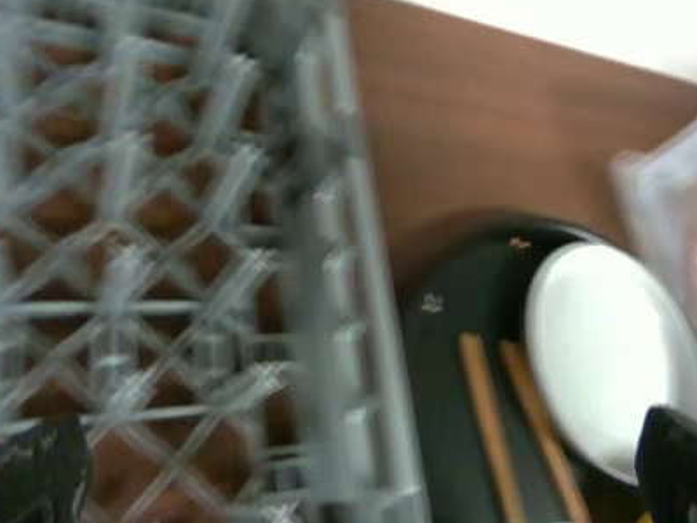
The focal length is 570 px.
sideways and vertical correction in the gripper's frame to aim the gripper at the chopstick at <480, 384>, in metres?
Right 0.077 metres / down 0.186 metres
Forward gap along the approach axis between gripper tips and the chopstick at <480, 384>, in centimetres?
23.3 centimetres
